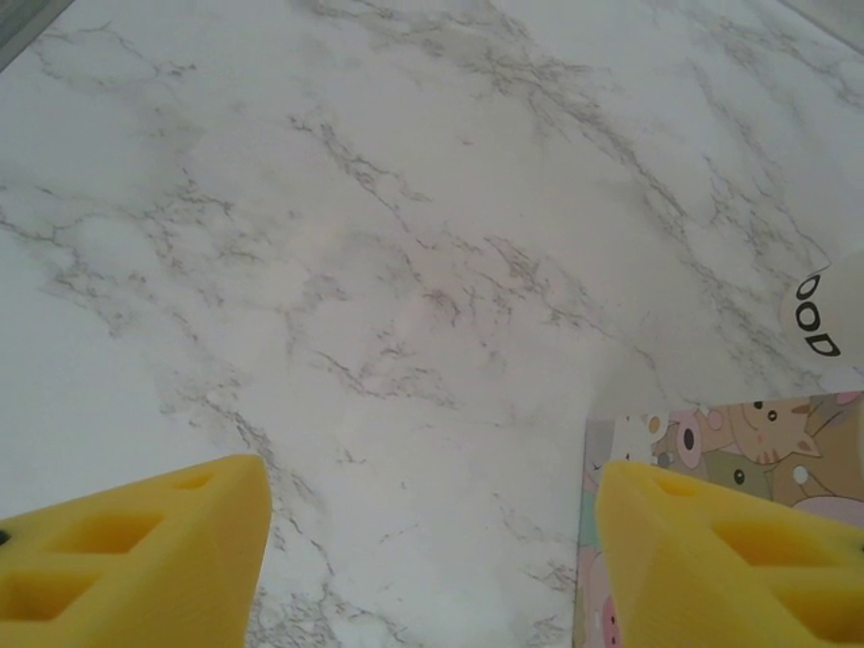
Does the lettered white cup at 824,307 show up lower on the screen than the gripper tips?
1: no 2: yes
1
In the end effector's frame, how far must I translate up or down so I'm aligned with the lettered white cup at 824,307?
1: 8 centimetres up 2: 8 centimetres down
2
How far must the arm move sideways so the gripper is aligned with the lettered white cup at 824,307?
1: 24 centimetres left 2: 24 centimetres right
2
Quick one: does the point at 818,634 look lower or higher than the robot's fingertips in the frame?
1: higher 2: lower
2
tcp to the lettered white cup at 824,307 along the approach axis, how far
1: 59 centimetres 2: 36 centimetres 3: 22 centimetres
3
